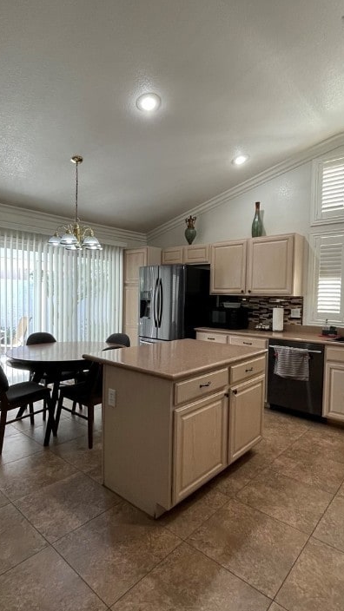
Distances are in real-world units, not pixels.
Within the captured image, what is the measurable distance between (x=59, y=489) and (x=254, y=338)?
8.38ft

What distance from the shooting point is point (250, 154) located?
378 centimetres

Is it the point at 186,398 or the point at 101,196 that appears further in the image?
the point at 101,196

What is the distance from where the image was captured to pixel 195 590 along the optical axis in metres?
1.40

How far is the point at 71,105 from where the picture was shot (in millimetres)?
2532

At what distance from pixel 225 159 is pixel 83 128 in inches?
68.5

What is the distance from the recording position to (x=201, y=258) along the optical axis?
15.2 feet

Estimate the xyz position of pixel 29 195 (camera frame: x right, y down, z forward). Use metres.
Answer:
(-1.68, -1.30, 3.73)

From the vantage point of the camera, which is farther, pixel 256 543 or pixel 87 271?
pixel 87 271

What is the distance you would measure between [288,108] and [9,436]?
162 inches

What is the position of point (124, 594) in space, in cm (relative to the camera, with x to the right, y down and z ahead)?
(-21, 128, 137)

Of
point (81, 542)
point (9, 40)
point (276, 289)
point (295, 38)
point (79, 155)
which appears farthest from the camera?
point (276, 289)

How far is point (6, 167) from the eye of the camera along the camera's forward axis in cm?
316

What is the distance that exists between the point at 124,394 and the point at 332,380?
2364 millimetres

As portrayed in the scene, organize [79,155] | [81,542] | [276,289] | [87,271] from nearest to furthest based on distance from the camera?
[81,542] → [79,155] → [276,289] → [87,271]

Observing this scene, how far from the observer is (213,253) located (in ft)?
14.8

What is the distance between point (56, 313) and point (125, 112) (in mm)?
2758

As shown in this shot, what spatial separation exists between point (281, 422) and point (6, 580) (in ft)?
9.20

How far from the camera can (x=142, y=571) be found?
1.49 meters

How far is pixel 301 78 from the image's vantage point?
8.98 feet

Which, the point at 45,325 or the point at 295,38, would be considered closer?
the point at 295,38

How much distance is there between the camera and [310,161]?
397cm

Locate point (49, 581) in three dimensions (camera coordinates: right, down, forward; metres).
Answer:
(-0.56, 1.27, 1.42)
